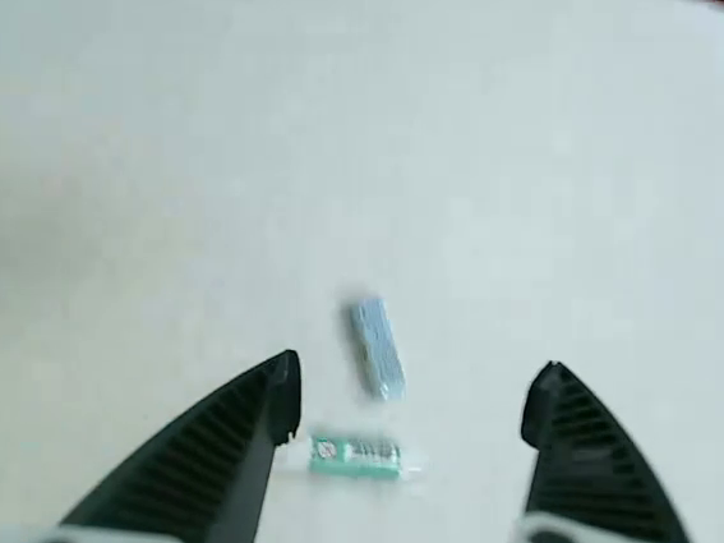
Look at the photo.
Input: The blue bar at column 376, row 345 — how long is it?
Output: 6.0 cm
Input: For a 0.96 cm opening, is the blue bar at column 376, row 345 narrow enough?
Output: No
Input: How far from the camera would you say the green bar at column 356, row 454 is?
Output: 32.7 cm
